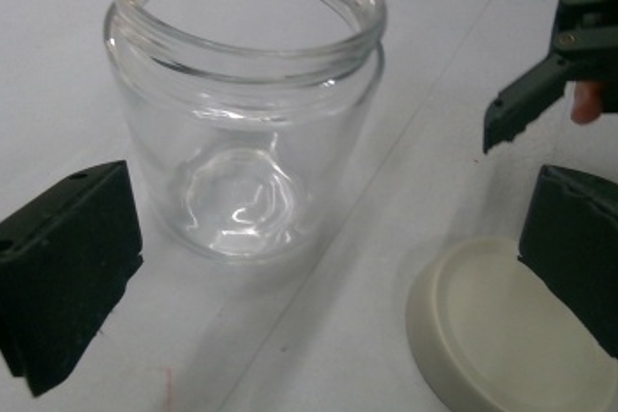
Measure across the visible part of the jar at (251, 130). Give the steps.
Physical size ≈ 13.0 cm
Endpoints: (131, 130), (360, 130)
Apparent size = 360 - 131 = 229 px
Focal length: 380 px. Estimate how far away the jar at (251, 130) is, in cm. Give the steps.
Distance from the camera = focal length · physical size / apparent size = 380 · 13.0 / 229 = 21.6 cm
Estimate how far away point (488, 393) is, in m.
0.138
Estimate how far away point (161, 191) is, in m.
0.185
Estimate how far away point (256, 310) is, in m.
0.161
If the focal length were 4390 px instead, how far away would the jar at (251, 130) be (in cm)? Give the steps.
Distance from the camera = focal length · physical size / apparent size = 4390 · 13.0 / 229 = 249.2 cm
